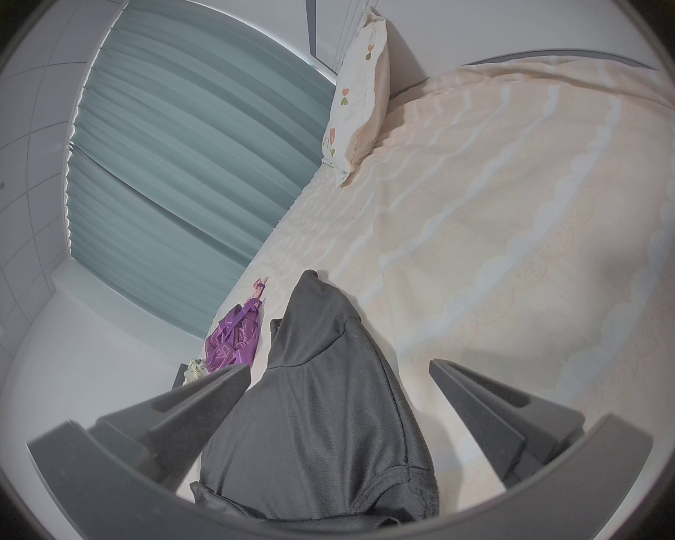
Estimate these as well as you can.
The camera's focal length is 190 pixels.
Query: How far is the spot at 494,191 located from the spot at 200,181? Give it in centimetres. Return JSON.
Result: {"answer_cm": 179.2}
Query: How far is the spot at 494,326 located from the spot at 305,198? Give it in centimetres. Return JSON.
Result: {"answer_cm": 85.9}
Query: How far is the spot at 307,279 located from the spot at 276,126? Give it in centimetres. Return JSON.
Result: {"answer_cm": 141.0}
